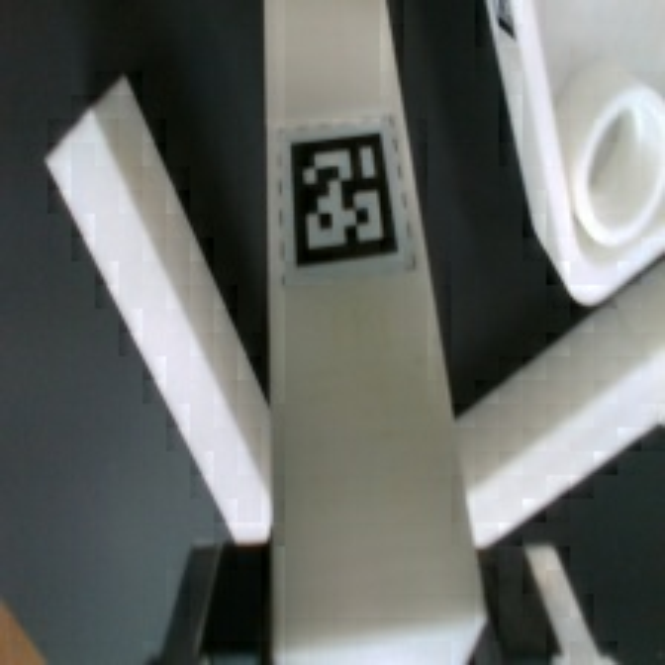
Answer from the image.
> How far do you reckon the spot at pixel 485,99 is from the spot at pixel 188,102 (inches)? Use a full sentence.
The estimated distance from the spot at pixel 188,102 to the spot at pixel 485,99 is 4.6 in.
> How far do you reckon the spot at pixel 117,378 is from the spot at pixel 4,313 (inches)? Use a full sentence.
The estimated distance from the spot at pixel 4,313 to the spot at pixel 117,378 is 1.9 in.
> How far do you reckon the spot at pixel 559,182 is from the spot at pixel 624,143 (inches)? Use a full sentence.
The estimated distance from the spot at pixel 624,143 to the spot at pixel 559,182 is 1.5 in.
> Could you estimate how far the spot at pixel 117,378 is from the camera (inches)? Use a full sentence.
The distance between the lens and the spot at pixel 117,378 is 8.6 in.
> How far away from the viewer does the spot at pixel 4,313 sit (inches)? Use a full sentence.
Along the camera's viewing axis, the spot at pixel 4,313 is 8.2 in out.
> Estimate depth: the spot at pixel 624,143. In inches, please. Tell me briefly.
The spot at pixel 624,143 sits 7.1 in from the camera.
